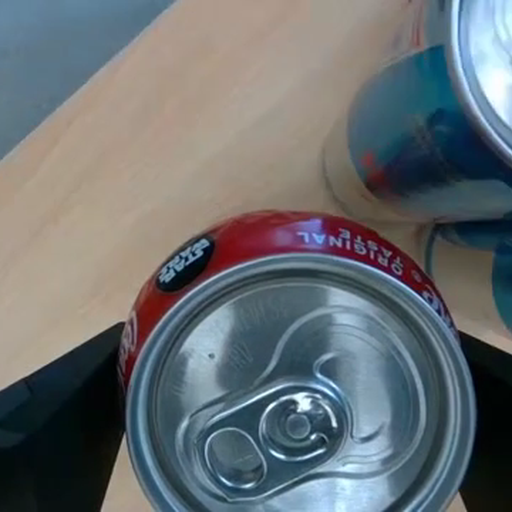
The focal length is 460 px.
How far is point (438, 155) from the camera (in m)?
0.084
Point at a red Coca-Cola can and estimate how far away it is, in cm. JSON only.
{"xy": [293, 373], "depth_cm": 7.3}
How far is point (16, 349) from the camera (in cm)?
21.2
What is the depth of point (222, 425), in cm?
7.4
